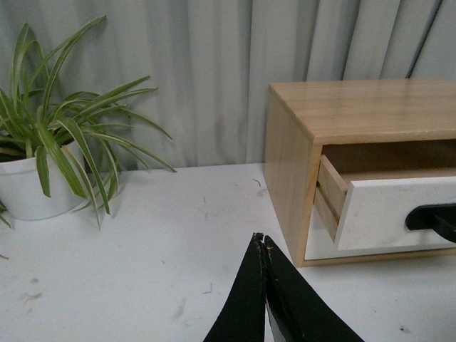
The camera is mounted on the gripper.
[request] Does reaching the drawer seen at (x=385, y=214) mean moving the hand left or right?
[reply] Right.
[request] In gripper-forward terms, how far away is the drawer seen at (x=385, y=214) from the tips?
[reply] 13.2 centimetres.
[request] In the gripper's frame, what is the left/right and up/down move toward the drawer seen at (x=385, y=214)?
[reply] Right by 13.8 centimetres and down by 9.5 centimetres.
